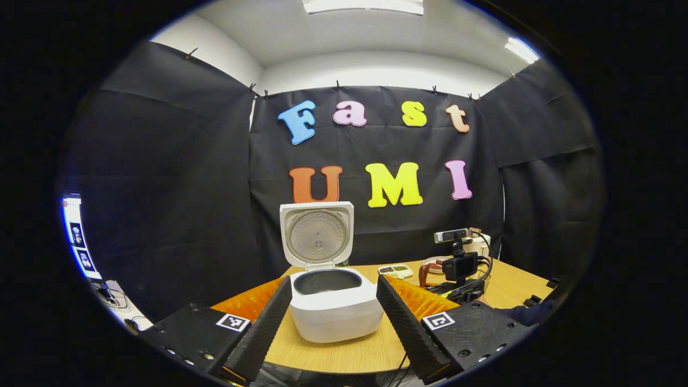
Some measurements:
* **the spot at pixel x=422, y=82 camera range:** 116.2 centimeters
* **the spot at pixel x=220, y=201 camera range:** 80.3 centimeters
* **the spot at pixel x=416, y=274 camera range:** 73.1 centimeters
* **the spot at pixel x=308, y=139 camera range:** 111.2 centimeters
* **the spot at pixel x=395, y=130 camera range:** 109.9 centimeters
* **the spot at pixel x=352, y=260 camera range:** 103.4 centimeters
